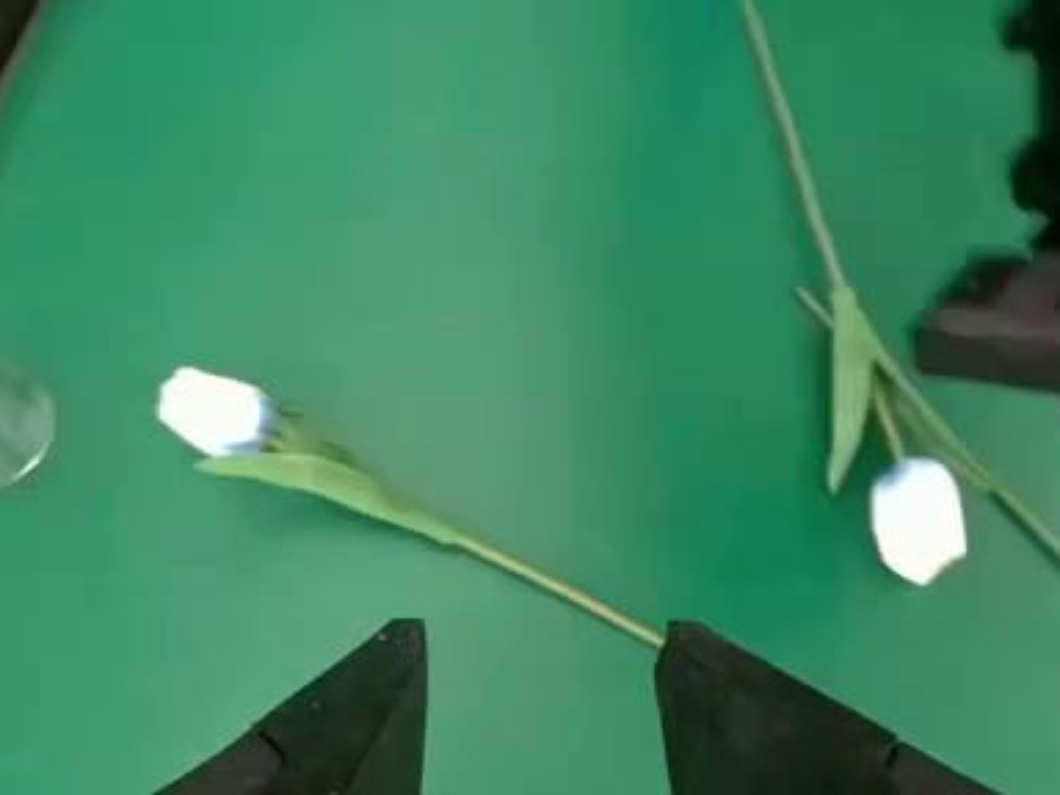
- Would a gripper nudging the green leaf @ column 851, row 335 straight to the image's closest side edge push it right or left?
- Right
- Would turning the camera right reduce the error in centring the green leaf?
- Yes
